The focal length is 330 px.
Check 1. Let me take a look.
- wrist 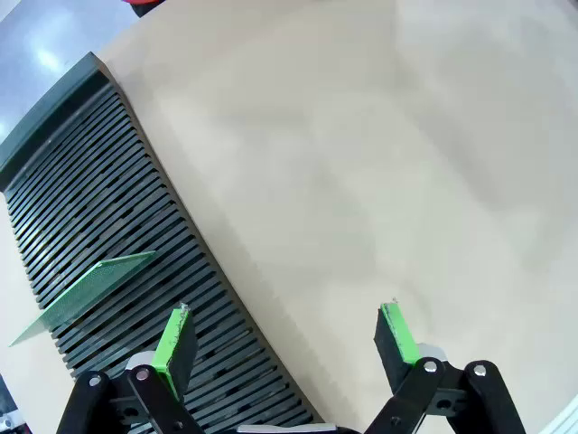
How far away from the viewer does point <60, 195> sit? Point <60, 195> sits about 24.8 centimetres away.
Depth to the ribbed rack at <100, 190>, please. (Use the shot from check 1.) The ribbed rack at <100, 190> sits about 24.3 centimetres away.
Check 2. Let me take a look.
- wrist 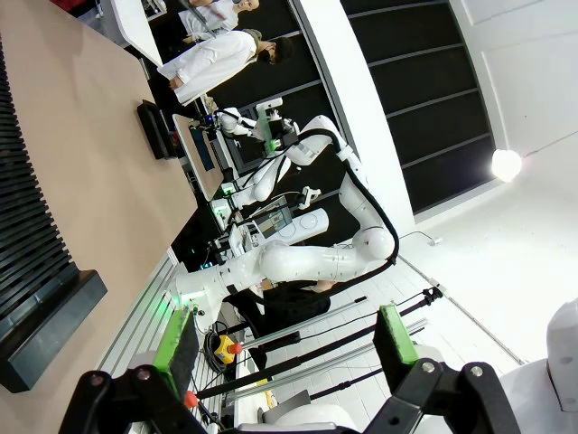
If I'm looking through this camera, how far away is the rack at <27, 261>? 23.9 centimetres, roughly.
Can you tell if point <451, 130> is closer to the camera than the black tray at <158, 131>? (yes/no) no
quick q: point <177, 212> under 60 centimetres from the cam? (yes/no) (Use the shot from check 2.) no
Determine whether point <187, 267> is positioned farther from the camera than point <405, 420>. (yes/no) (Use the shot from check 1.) yes
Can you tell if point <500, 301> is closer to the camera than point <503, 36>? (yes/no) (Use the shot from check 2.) yes
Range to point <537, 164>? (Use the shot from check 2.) It's about 453.6 centimetres away.
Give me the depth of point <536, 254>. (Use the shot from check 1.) The camera is 22.4 centimetres from point <536, 254>.
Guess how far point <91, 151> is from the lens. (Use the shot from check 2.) Point <91, 151> sits about 49.4 centimetres away.
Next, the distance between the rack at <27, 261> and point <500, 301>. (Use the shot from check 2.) They're about 386.7 centimetres apart.
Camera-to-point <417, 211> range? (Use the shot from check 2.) It's about 576.1 centimetres away.
